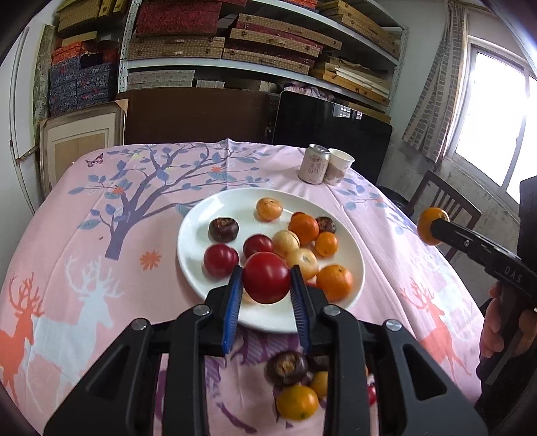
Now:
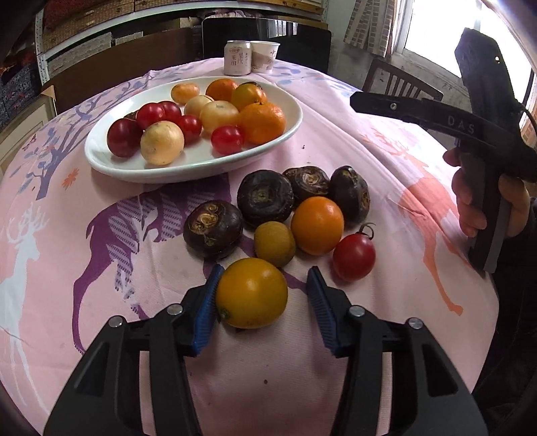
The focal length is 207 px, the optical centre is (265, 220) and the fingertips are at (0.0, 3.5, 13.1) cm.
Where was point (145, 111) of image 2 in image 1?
[252, 257]
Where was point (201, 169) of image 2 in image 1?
[287, 331]
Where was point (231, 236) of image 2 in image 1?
[299, 377]
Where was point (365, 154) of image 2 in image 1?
[397, 310]
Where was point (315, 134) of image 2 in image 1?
[367, 286]
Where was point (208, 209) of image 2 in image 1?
[288, 358]
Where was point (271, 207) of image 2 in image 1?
[327, 361]
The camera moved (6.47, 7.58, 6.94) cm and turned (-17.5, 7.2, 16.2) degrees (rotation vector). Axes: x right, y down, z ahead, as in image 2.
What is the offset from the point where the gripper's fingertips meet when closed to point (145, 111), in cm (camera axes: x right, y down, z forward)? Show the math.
Same point in image 1: (252, 257)
Lens distortion: too large to triangulate
Depth ≈ 14.9 cm
Right of the camera ≈ -11.2 cm
Down from the camera ≈ -10.2 cm
Offset = (right, down, depth) − fingertips = (-11.2, -10.2, 14.9) − (0.0, 3.5, 13.1) = (-11.2, -13.7, 1.8) cm
Would closing now pinch that exact spot? no
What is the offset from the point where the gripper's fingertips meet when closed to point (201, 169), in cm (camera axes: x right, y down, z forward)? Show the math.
Same point in image 1: (287, 331)
Lens distortion: too large to triangulate
Depth ≈ 13.3 cm
Right of the camera ≈ -4.4 cm
Down from the camera ≈ -3.5 cm
Offset = (right, down, depth) − fingertips = (-4.4, -3.5, 13.3) − (0.0, 3.5, 13.1) = (-4.4, -7.0, 0.2) cm
Would closing now pinch that exact spot? no
